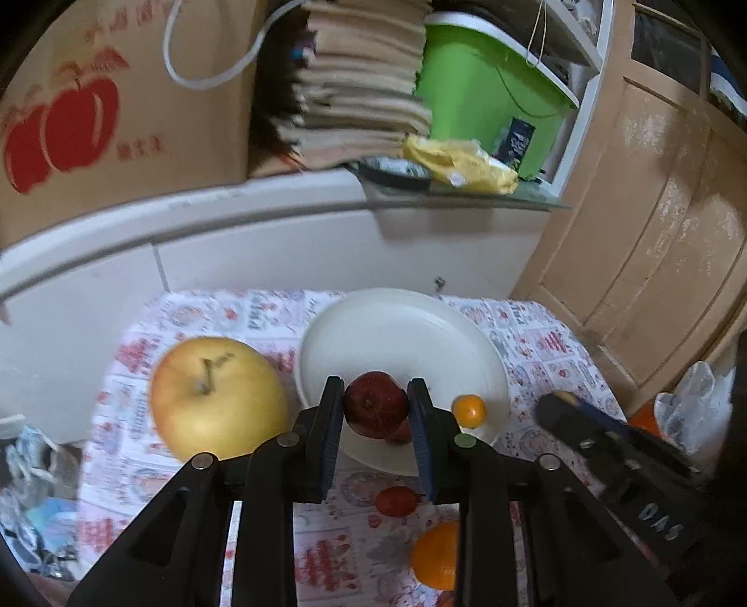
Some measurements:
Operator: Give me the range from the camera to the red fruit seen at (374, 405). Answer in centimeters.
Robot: 10.8 centimeters
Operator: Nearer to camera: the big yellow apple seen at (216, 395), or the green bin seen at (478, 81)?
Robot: the big yellow apple
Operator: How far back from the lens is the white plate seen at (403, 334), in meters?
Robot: 0.290 meters
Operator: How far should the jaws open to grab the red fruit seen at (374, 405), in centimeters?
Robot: 2.6 centimeters
